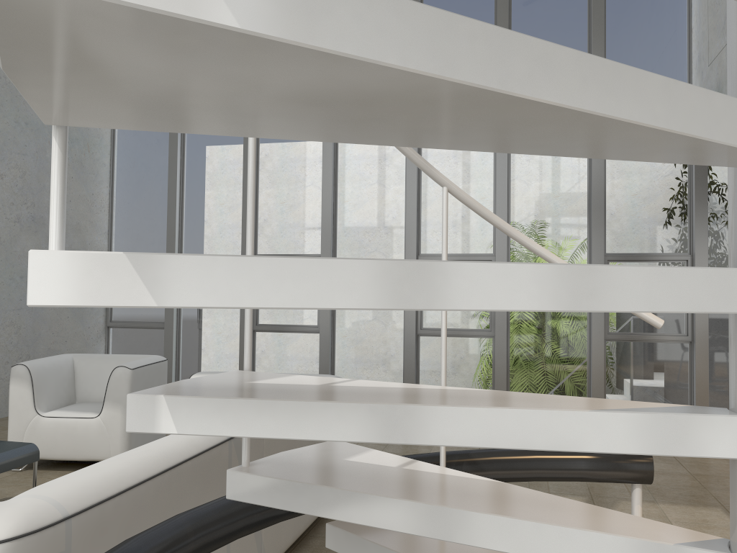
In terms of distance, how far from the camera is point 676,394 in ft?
19.9

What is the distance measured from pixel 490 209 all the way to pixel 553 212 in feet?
2.05

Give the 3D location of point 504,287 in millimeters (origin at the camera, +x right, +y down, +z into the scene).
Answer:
(165, 13, 770)

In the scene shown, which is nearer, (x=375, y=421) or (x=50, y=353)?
(x=375, y=421)

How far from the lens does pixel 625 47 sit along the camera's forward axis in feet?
20.6

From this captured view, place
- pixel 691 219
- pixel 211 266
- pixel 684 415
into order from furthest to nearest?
pixel 691 219, pixel 684 415, pixel 211 266

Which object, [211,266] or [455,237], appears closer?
[211,266]

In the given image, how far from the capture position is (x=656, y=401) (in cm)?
610

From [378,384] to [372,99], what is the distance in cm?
65

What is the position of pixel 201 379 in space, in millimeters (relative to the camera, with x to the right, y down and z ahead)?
(-307, 190, 1175)

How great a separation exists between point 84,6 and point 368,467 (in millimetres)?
1102

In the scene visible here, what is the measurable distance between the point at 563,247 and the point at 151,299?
6064 millimetres

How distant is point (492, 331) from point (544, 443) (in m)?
5.62

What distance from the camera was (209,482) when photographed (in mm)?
1998

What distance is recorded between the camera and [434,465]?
136cm

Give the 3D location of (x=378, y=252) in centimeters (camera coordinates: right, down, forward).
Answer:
(10, -26, 677)

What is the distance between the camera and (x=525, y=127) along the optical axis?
2.26 feet

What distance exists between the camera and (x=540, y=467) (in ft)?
6.29

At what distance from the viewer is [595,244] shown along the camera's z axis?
617 centimetres

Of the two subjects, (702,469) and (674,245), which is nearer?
(702,469)

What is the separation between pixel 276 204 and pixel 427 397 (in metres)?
6.23

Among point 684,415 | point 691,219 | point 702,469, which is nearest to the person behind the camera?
point 684,415

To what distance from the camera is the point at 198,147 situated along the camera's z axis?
23.9 feet
